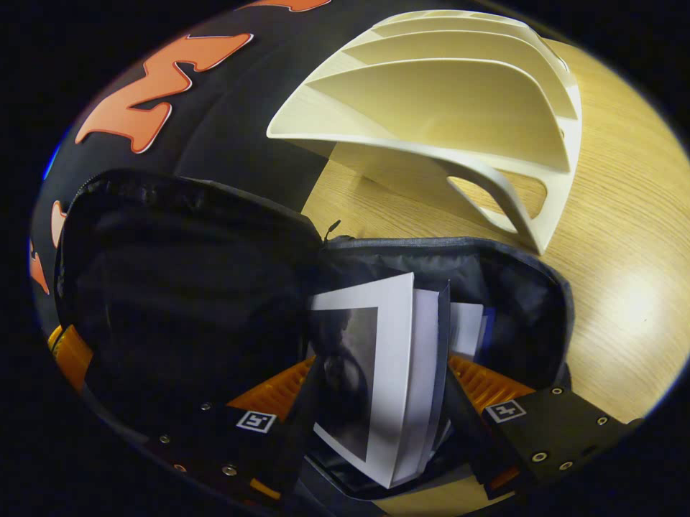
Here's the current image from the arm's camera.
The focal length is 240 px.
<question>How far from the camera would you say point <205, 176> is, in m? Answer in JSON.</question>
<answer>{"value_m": 0.351}</answer>
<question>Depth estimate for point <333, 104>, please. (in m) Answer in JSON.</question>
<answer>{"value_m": 0.196}</answer>
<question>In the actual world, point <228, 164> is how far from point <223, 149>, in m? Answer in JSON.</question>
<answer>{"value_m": 0.037}</answer>
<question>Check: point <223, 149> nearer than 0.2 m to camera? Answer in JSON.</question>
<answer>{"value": false}</answer>
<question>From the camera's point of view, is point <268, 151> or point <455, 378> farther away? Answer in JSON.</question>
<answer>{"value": "point <268, 151>"}</answer>
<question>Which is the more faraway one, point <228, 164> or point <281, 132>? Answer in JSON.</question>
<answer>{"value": "point <228, 164>"}</answer>
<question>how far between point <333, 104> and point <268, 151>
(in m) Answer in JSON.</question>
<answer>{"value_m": 0.252}</answer>
